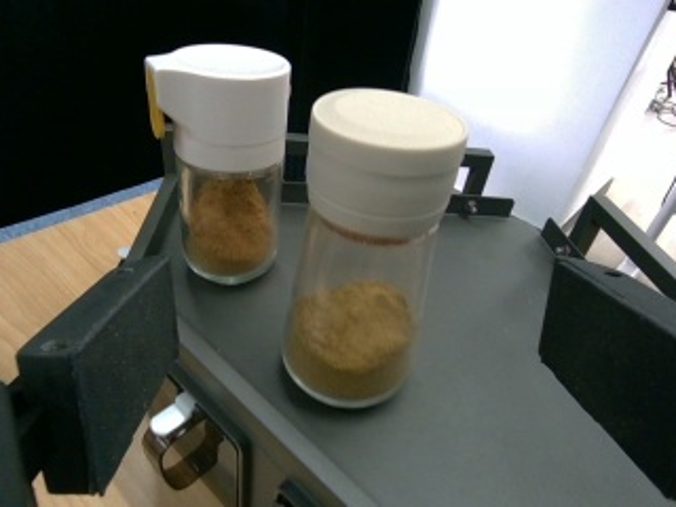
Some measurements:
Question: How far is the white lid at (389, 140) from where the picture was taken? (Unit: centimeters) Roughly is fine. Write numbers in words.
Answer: thirteen centimetres

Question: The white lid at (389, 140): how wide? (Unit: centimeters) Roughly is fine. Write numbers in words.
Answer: five centimetres

